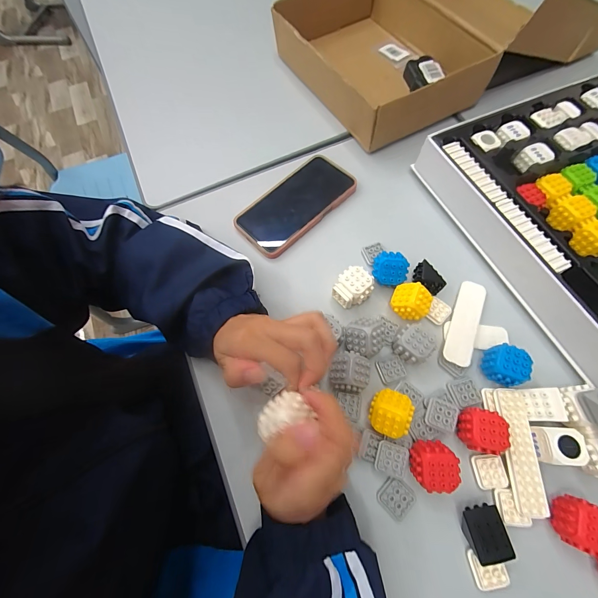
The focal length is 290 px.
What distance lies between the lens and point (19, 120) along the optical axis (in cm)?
141.6

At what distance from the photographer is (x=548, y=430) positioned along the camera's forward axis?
0.257m

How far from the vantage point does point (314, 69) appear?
0.437 metres

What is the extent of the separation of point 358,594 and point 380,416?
12.3 cm

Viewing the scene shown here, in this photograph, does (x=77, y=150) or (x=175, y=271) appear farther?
(x=77, y=150)

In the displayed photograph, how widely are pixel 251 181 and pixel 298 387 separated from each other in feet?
1.084

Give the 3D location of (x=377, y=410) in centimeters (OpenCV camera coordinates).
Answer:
(7.3, 10.3, 26.5)

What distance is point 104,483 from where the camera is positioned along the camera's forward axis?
0.227m

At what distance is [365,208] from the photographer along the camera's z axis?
40.0cm

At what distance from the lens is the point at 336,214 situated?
1.287ft

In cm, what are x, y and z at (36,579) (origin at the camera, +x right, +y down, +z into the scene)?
(-16.3, 17.4, 17.8)

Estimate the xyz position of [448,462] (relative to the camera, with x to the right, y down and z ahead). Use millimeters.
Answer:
(127, 139, 244)

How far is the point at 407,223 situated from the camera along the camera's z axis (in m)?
0.396

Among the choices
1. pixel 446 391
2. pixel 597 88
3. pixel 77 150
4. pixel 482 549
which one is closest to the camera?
pixel 482 549

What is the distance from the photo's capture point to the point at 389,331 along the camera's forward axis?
1.052 feet

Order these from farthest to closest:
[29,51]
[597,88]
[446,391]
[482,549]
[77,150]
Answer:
1. [29,51]
2. [77,150]
3. [597,88]
4. [446,391]
5. [482,549]

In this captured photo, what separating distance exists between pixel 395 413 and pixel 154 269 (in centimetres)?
27.8

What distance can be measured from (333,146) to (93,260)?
1.183 feet

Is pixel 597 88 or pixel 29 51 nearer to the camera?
pixel 597 88

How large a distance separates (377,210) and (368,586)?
1.280 ft

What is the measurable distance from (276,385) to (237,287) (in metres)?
0.126

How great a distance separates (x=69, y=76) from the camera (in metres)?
1.537

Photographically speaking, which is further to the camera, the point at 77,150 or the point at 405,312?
the point at 77,150
